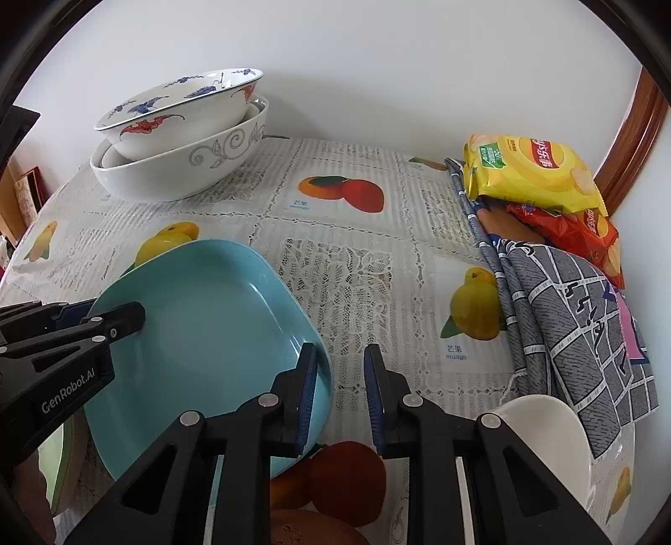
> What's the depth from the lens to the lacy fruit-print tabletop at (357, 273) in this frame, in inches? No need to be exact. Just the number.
7
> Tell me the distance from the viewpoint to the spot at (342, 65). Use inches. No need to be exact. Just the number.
9
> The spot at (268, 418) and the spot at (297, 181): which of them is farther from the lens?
spot at (297, 181)
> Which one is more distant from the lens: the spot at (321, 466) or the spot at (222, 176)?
spot at (222, 176)
